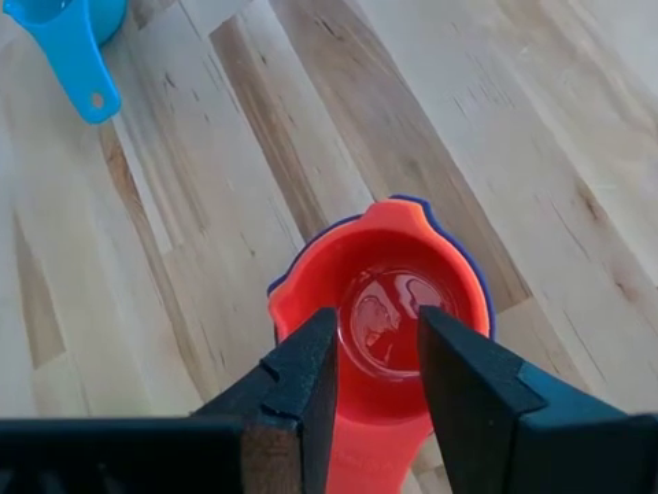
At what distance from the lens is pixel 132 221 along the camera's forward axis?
0.960 ft

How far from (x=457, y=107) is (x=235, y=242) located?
14.3 centimetres

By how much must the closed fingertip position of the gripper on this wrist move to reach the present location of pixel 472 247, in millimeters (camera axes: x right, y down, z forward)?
(56, -18, 104)

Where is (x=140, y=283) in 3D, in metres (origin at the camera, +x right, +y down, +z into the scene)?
(-0.119, 0.023, 0.284)

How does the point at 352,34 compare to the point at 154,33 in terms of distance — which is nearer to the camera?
the point at 352,34

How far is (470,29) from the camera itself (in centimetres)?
22.6

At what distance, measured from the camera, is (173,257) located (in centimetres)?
27.7

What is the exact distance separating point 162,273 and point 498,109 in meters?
0.214

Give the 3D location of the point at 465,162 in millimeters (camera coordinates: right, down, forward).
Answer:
(68, -42, 219)

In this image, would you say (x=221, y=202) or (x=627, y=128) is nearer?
(x=627, y=128)

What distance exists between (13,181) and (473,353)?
37.8cm

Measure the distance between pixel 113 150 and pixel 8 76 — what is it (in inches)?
5.37

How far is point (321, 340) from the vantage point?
0.083m

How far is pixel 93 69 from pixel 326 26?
14.5cm

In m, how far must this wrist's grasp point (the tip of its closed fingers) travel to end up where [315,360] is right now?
0.038

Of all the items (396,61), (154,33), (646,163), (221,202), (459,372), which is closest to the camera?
(459,372)

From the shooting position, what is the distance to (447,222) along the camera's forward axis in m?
0.219

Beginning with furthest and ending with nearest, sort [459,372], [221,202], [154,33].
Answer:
[154,33]
[221,202]
[459,372]

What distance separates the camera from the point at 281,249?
251 mm

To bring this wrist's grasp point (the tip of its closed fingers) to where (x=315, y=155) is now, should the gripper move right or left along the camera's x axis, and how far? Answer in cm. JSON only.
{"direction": "left", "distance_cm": 2.1}

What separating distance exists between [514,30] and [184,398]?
0.883ft

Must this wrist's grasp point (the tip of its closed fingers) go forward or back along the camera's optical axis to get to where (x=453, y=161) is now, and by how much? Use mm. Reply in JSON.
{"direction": "forward", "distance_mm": 112}

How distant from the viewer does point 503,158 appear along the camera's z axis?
0.213 meters

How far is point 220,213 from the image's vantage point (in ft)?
0.881

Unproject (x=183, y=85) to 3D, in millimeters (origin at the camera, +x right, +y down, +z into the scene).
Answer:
(-95, -105, 290)

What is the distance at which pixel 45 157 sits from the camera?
1.081ft

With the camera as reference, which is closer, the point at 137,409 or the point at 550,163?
the point at 550,163
